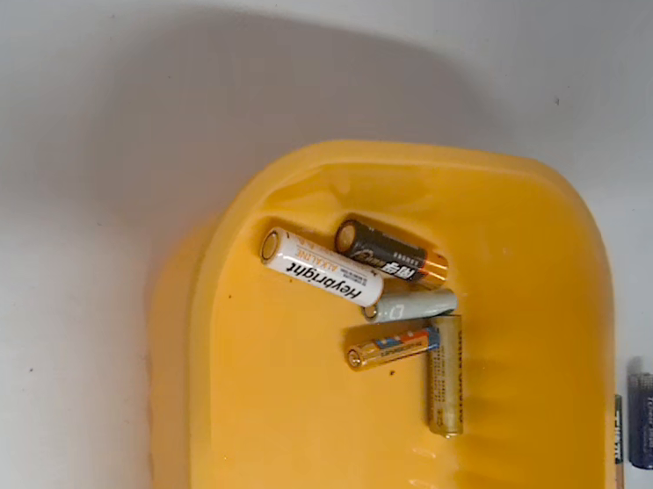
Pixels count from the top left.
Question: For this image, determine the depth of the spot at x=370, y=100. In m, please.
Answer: About 0.256 m.

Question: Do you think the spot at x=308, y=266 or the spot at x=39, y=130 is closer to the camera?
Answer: The spot at x=39, y=130.

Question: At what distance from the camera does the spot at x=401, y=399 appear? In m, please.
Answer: About 0.253 m.

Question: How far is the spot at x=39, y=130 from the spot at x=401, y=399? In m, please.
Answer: About 0.171 m.

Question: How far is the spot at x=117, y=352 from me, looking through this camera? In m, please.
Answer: About 0.185 m.

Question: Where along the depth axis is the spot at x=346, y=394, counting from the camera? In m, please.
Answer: About 0.237 m.

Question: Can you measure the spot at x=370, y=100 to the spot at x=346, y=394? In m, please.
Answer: About 0.112 m.

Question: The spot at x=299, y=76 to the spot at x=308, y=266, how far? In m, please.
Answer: About 0.070 m.

